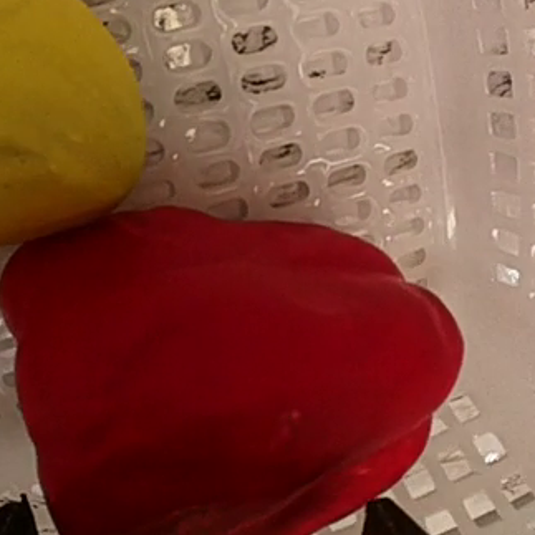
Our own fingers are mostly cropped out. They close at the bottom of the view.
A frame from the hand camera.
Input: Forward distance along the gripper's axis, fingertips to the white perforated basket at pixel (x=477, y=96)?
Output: It's 0.065 metres.
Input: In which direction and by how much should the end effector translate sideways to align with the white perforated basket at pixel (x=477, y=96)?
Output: Maybe 0.070 metres right.
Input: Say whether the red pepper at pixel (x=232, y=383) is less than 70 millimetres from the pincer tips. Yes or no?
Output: Yes
